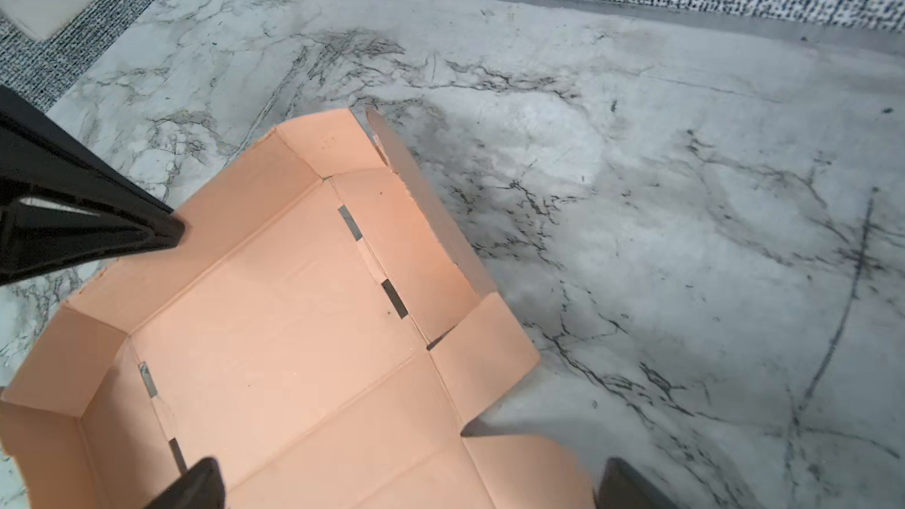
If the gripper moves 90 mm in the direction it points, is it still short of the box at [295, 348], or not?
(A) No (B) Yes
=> (B)
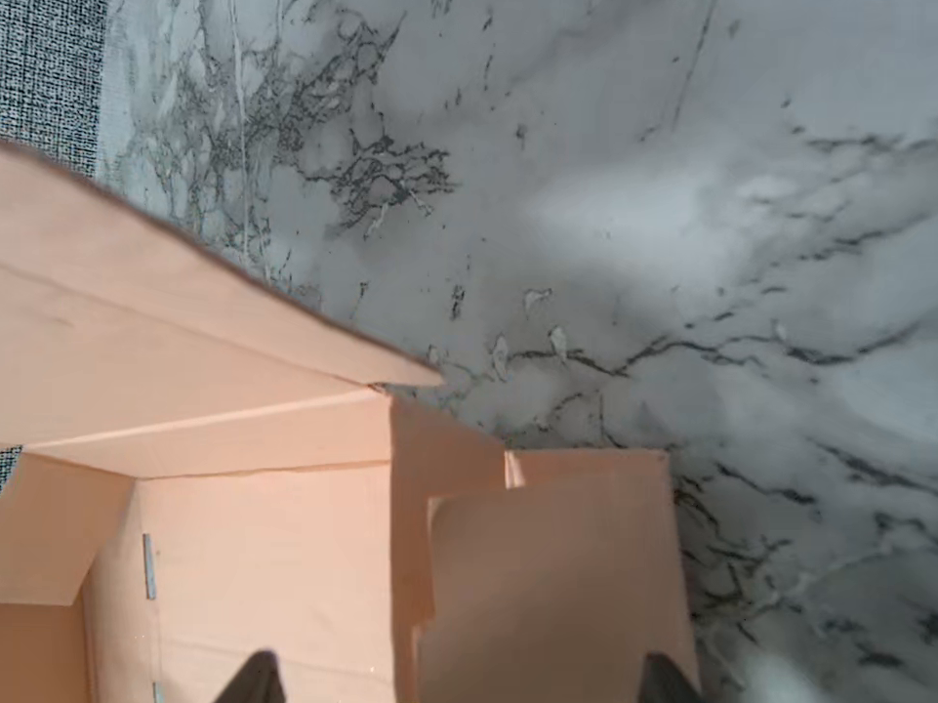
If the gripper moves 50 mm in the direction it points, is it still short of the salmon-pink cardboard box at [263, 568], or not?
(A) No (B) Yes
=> (B)
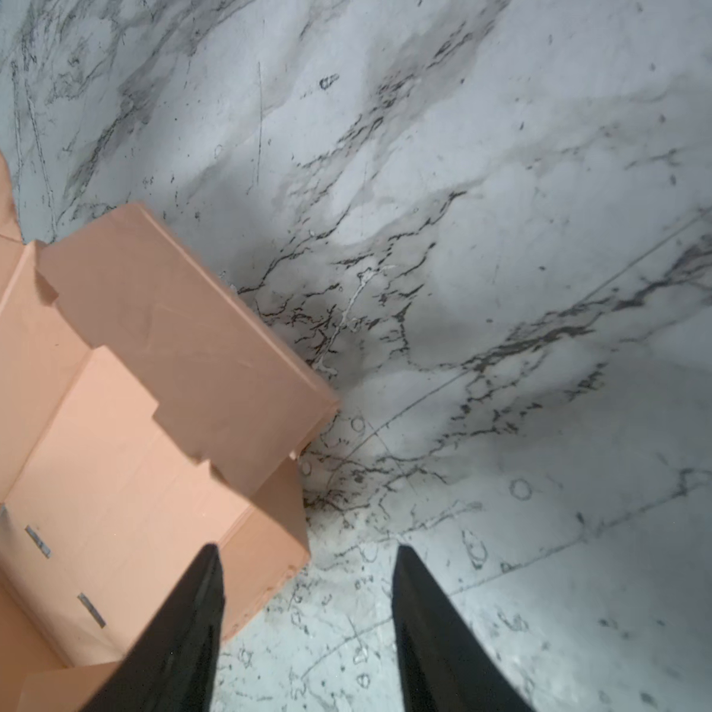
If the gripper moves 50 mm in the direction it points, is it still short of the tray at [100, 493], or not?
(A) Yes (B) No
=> (A)
